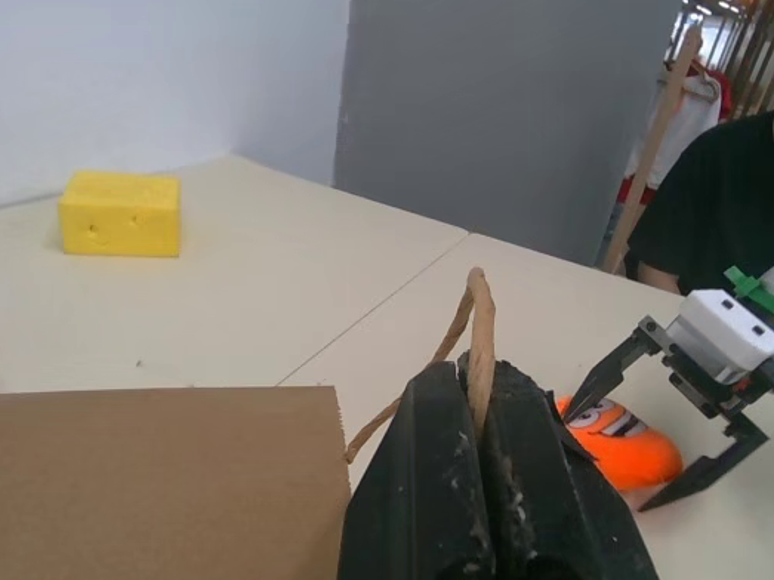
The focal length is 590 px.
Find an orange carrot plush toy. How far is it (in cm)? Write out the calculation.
Pixel: (637, 457)
Edge pixels: (596, 405), (658, 484)
Span in the image = √((658 - 596)² + (484 - 405)²) = 100 px
Actual span ≈ 6.0 cm
Distance = focal length · actual span / span in the image = 590 · 6.0 / 100 = 35.4 cm
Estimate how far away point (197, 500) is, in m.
0.117
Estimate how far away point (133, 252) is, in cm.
51.7
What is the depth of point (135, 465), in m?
0.113
